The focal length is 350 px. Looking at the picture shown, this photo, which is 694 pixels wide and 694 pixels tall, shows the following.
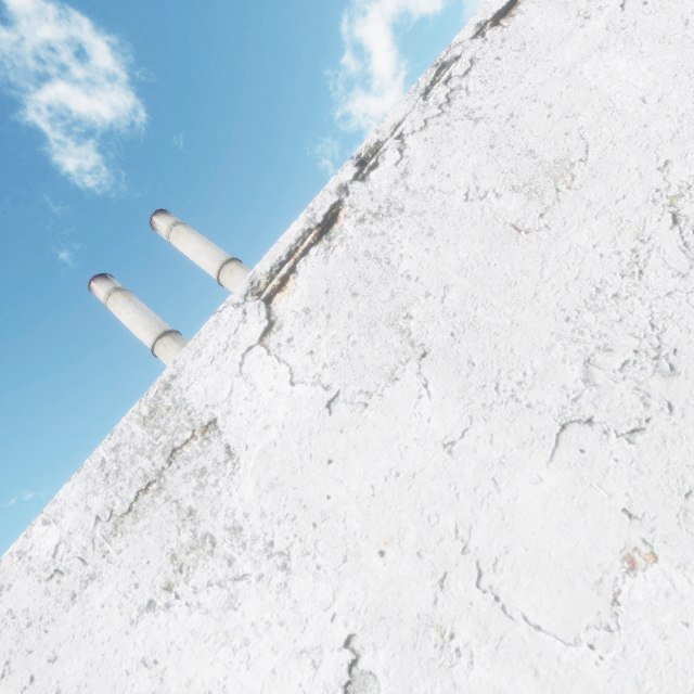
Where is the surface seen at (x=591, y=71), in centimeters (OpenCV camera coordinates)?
(150, -169, 212)

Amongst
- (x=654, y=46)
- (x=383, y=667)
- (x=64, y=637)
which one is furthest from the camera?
(x=654, y=46)

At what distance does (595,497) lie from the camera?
1.50 m

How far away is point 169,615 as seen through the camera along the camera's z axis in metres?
1.65

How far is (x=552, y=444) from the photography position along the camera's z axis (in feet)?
5.22

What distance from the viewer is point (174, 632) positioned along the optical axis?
1.62 metres

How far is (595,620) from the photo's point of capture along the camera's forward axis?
139 centimetres

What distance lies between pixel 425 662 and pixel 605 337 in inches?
65.2

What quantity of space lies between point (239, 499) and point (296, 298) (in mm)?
1108

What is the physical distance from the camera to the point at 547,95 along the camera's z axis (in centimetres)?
212

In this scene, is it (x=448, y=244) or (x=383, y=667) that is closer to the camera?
(x=383, y=667)

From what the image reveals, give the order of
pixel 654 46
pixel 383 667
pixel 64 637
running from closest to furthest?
pixel 383 667
pixel 64 637
pixel 654 46

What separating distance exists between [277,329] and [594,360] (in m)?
1.62

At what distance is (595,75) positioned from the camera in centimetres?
211

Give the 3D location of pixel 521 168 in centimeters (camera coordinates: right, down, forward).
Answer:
(101, -104, 201)

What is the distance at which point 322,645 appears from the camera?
4.97 ft

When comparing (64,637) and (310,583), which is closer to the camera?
(310,583)

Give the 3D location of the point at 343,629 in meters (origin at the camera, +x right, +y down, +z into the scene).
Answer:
(-0.02, 1.24, 1.52)

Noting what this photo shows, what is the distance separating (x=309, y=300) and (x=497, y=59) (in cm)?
203

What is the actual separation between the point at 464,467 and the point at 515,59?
8.41 ft

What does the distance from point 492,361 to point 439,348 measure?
265mm

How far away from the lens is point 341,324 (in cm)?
192

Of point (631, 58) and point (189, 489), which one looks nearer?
point (189, 489)
